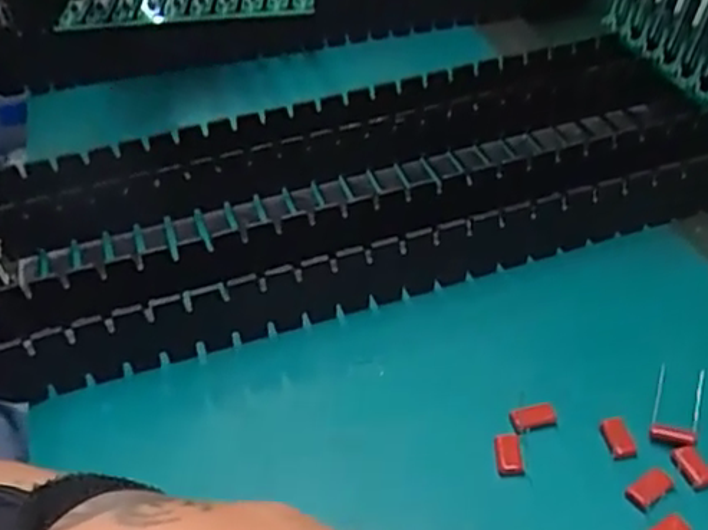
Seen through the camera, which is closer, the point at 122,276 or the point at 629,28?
the point at 122,276

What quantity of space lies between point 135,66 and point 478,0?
0.248m

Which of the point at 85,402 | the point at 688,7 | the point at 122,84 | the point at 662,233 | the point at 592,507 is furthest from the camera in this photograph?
the point at 122,84

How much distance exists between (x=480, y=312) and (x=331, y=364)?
0.071 metres

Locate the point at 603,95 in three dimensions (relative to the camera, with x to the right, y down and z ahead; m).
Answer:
(0.140, -0.095, 0.460)

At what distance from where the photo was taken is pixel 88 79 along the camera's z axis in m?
0.543

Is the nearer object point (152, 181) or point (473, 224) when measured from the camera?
point (473, 224)

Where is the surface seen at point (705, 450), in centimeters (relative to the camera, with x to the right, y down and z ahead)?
(12.8, 6.7, 29.1)

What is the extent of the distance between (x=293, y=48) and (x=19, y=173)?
0.214m

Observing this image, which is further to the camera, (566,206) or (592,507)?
(566,206)

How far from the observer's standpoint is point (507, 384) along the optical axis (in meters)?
0.322

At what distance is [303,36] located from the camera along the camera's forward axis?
0.558 metres

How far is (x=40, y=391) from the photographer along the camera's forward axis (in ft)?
1.122

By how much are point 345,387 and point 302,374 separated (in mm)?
20

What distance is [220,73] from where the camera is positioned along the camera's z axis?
559 mm

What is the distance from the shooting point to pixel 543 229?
377mm

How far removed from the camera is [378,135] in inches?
17.02

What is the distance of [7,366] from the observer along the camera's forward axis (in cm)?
33.0

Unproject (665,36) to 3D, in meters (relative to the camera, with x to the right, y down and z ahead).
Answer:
(0.173, -0.127, 0.456)

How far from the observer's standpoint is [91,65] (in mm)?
541

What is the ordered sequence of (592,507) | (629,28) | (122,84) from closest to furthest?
(592,507)
(629,28)
(122,84)

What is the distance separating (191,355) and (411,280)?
102 mm

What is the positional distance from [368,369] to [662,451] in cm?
12.1
